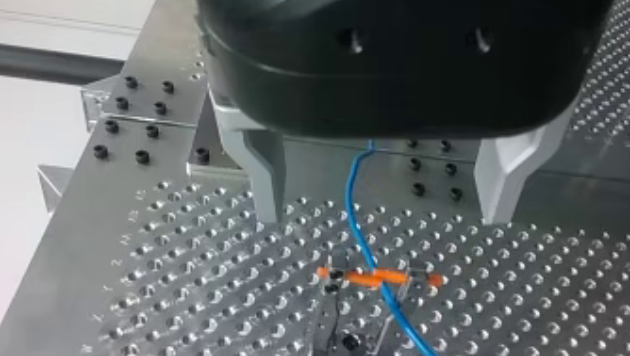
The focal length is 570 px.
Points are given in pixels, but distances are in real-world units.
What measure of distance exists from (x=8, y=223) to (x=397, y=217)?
1076mm

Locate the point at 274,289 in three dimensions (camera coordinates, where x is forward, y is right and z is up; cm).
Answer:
(36.6, -2.6, -7.1)

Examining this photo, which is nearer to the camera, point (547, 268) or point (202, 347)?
point (202, 347)

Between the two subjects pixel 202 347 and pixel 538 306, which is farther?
pixel 538 306

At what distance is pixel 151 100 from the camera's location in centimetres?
48.6

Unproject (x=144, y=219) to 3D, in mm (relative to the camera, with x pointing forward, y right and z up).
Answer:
(393, -115, -28)

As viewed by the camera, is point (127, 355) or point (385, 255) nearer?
point (127, 355)

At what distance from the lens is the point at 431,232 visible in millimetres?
420

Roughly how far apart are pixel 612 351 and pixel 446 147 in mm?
205

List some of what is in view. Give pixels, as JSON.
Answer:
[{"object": "orange-barred clip", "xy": [374, 279]}]

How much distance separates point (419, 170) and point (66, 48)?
1.481m

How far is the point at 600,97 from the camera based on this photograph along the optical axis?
594 millimetres

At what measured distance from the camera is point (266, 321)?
348 mm

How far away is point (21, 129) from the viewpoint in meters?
1.431

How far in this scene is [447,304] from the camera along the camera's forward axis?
378 millimetres

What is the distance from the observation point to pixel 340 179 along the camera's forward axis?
0.447 metres

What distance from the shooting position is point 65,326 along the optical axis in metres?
0.330

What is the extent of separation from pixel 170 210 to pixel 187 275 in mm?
58
